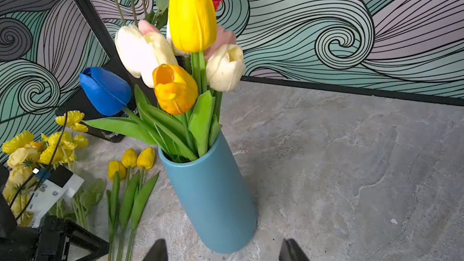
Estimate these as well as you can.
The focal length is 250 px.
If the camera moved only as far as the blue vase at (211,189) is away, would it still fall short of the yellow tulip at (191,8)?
no

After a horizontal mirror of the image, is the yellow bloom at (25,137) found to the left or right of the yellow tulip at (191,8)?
right

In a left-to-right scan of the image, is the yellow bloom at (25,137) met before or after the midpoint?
before

